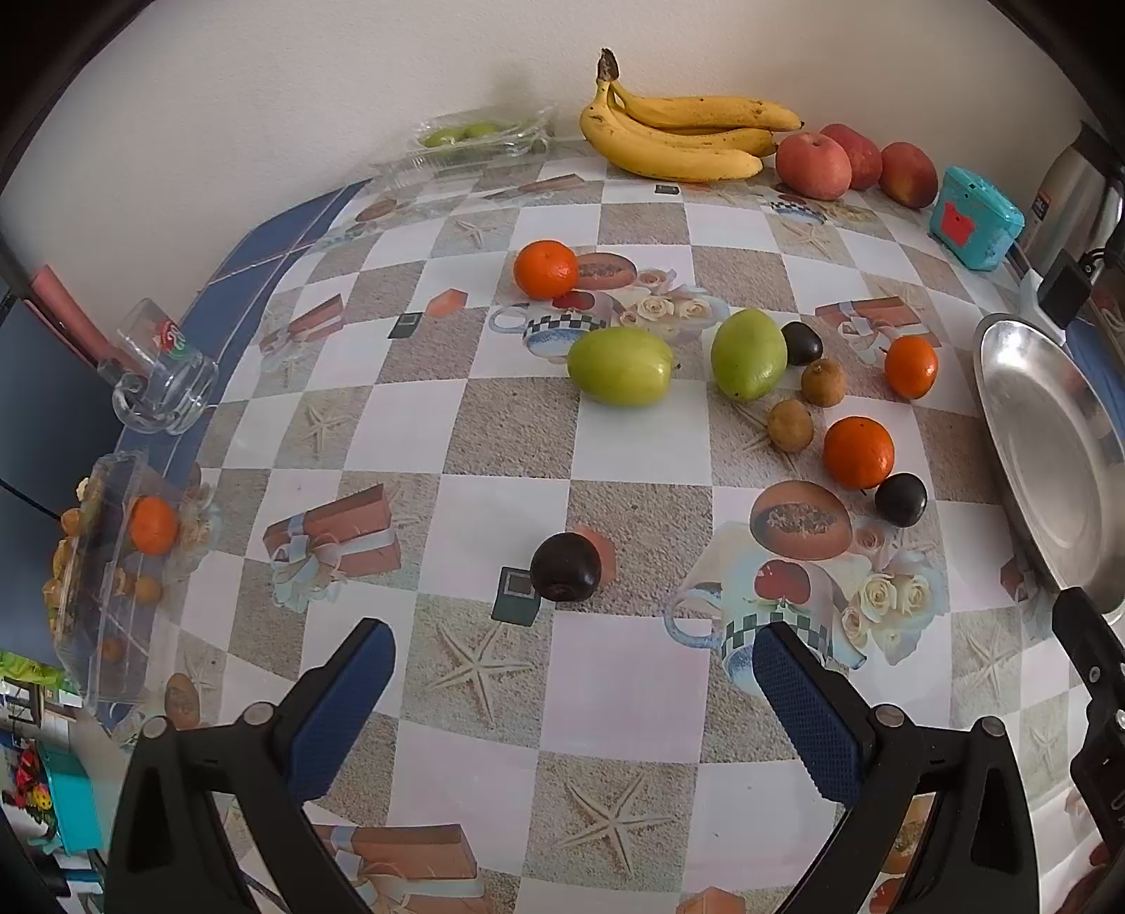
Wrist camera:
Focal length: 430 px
will need to grip the green pear at (x=623, y=366), how wide is it
In centimetres, please. 4.8 centimeters.
Report the depth value at the small orange at (x=857, y=446). In centimetres, please. 16.0 centimeters.
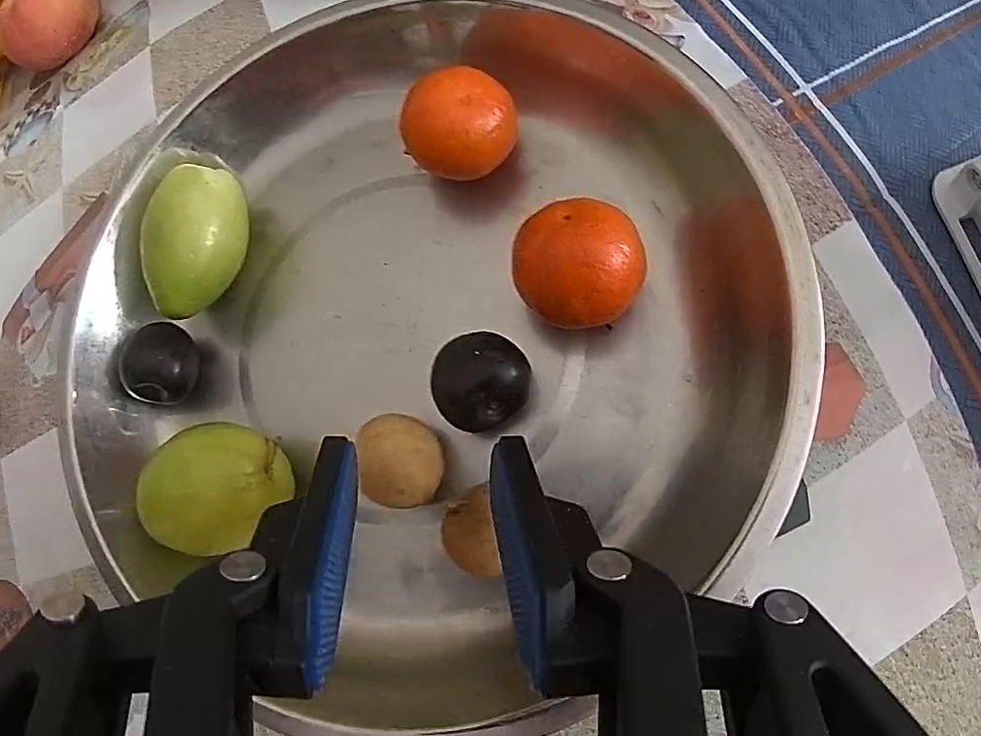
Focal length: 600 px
will need to grip the tangerine at (x=579, y=259), how wide is it
In centimetres, please. 3.5 centimeters.
Report the depth value at the tangerine at (x=579, y=259). In centimetres, please. 14.1 centimeters.
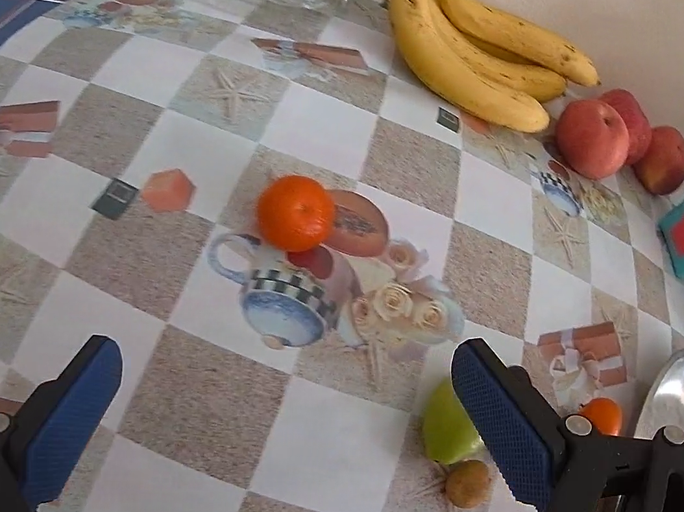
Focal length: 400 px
will need to grip the orange at (x=296, y=208), how wide is it
In centimetres, please. 3.9 centimeters.
Report the depth value at the orange at (x=296, y=208). In centimetres, please. 19.0 centimeters.
